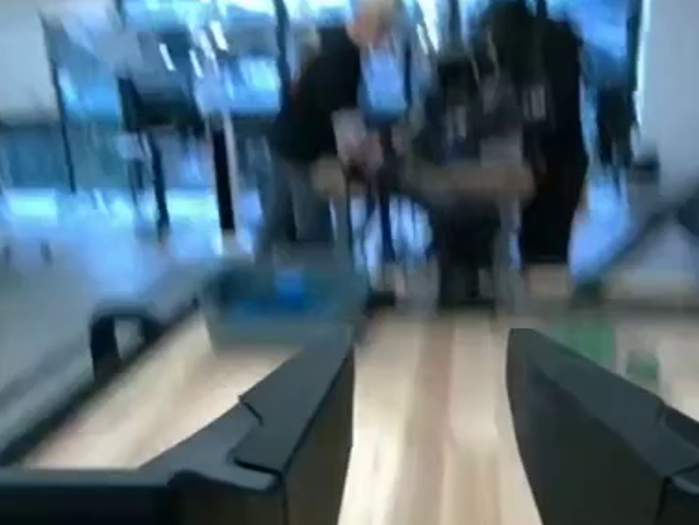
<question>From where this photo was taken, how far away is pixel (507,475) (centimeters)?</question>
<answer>Roughly 46.8 cm.</answer>
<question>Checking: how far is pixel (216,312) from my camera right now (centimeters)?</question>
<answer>Roughly 72.9 cm.</answer>
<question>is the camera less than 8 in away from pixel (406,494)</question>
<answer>No.</answer>
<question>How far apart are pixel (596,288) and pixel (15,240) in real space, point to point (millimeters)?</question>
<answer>Roughly 4432 mm.</answer>
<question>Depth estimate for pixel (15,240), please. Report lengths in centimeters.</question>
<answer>Roughly 433.0 cm.</answer>
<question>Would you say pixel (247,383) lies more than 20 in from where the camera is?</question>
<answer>Yes.</answer>
